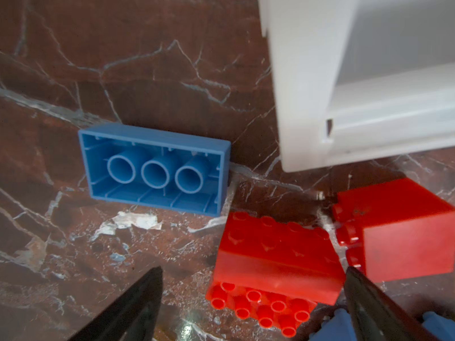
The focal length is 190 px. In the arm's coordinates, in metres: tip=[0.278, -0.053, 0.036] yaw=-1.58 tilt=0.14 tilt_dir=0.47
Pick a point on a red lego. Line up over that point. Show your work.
Red lego: at (399, 230)
Spot straight below the gripper: (251, 276)
Error right in the picture ≈ 0.064 m
Error up in the picture ≈ 0.029 m
Picture right, in the arm's axes = (cos(yaw), sin(yaw)) = (cos(-1.58), sin(-1.58)) = (-0.009, -1.000)
Picture up, in the arm's axes = (-sin(yaw), cos(yaw)) = (1.000, -0.009)
Move = error right × picture right + error up × picture up = 0.064 × (-0.009, -1.000) + 0.029 × (1.000, -0.009) = (0.028, -0.064) m
Goal = tip + move = (0.278, -0.053) + (0.028, -0.064) = (0.306, -0.117) m
Length of the move = √(0.028² + (-0.064)²) = 0.070 m
Lined up to begin with (within 0.02 m)? 0.070 ≥ 0.02, so no
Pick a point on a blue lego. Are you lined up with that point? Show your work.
Blue lego: at (148, 167)
Spot straight below the gripper: (251, 276)
Error right in the picture ≈ -0.048 m
Error up in the picture ≈ 0.051 m
Picture right, in the arm's axes = (cos(yaw), sin(yaw)) = (cos(-1.58), sin(-1.58)) = (-0.009, -1.000)
Picture up, in the arm's axes = (-sin(yaw), cos(yaw)) = (1.000, -0.009)
Move = error right × picture right + error up × picture up = -0.048 × (-0.009, -1.000) + 0.051 × (1.000, -0.009) = (0.051, 0.048) m
Goal = tip + move = (0.278, -0.053) + (0.051, 0.048) = (0.329, -0.005) m
Length of the move = √(0.051² + 0.048²) = 0.070 m
Lined up (within 0.02 m)? 0.070 ≥ 0.02, so no
